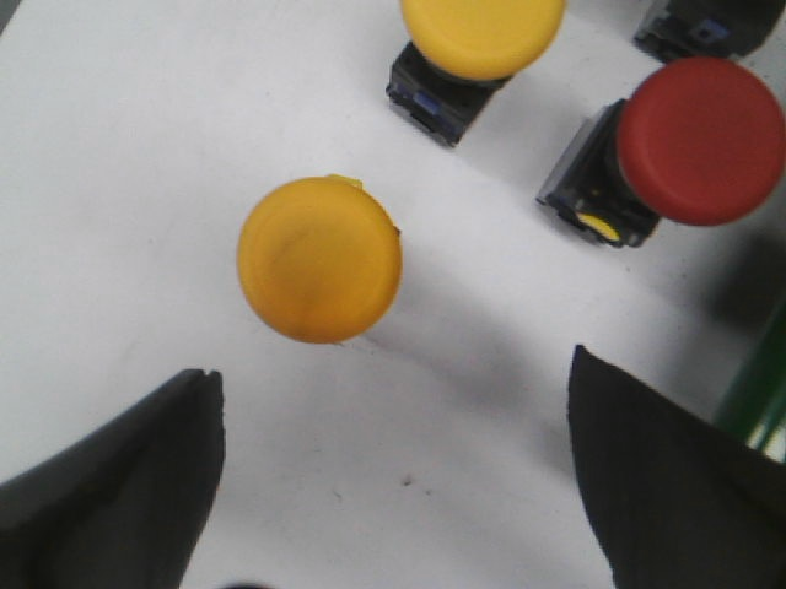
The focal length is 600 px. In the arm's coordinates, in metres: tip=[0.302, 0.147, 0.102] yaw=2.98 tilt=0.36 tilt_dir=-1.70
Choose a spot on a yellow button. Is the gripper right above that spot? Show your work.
Yellow button: at (318, 260)
Going straight down, the gripper lands at: (389, 362)
Offset right in the picture ≈ -0.018 m
Offset up in the picture ≈ 0.035 m
Picture right, in the arm's axes = (cos(yaw), sin(yaw)) = (cos(2.98), sin(2.98)) = (-0.987, 0.161)
Picture up, in the arm's axes = (-sin(yaw), cos(yaw)) = (-0.161, -0.987)
Move = offset right × picture right + offset up × picture up = -0.018 × (-0.987, 0.161) + 0.035 × (-0.161, -0.987) = (0.012, -0.037) m
Target = tip + move = (0.302, 0.147) + (0.012, -0.037) = (0.314, 0.110) m
Distance to move = √(0.012² + (-0.037)²) = 0.039 m
Lined up (within 0.02 m)? 0.039 ≥ 0.02, so no
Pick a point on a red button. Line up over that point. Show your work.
Red button: at (701, 139)
Going straight down, the gripper lands at: (389, 362)
Offset right in the picture ≈ 0.069 m
Offset up in the picture ≈ 0.066 m
Picture right, in the arm's axes = (cos(yaw), sin(yaw)) = (cos(2.98), sin(2.98)) = (-0.987, 0.161)
Picture up, in the arm's axes = (-sin(yaw), cos(yaw)) = (-0.161, -0.987)
Move = offset right × picture right + offset up × picture up = 0.069 × (-0.987, 0.161) + 0.066 × (-0.161, -0.987) = (-0.079, -0.054) m
Target = tip + move = (0.302, 0.147) + (-0.079, -0.054) = (0.223, 0.093) m
Distance to move = √((-0.079)² + (-0.054)²) = 0.096 m
Already lined up (within 0.02 m)? 0.096 ≥ 0.02, so no
